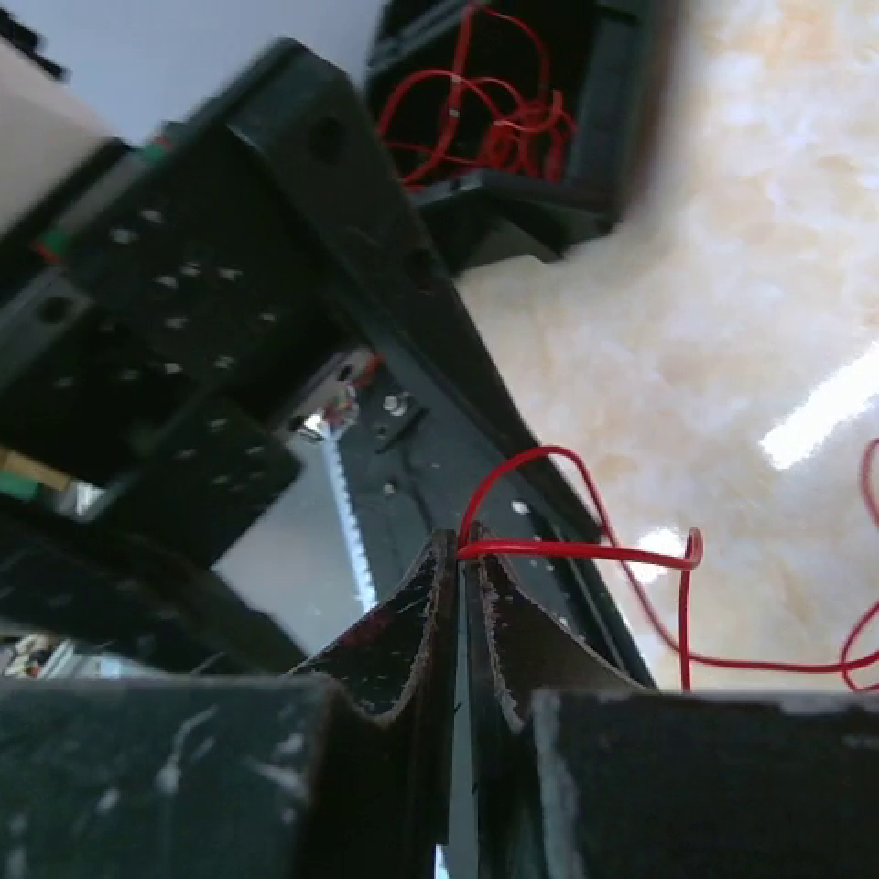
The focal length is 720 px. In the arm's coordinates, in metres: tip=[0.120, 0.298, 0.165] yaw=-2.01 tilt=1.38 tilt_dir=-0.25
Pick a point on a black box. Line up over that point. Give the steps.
Black box: at (502, 110)
Spot straight below the gripper: (779, 635)
Offset right in the image ≈ -0.092 m
Offset up in the image ≈ 0.302 m
Image right, in the arm's axes = (cos(yaw), sin(yaw)) = (cos(-2.01), sin(-2.01)) = (-0.425, -0.905)
Image up, in the arm's axes = (-sin(yaw), cos(yaw)) = (0.905, -0.425)
Move = offset right × image right + offset up × image up = -0.092 × (-0.425, -0.905) + 0.302 × (0.905, -0.425) = (0.312, -0.045) m
New position = tip + move = (0.120, 0.298) + (0.312, -0.045) = (0.432, 0.253) m
Length of the move = √(0.312² + (-0.045)²) = 0.315 m
Lined up before moving (within 0.02 m)? 0.315 ≥ 0.02, so no
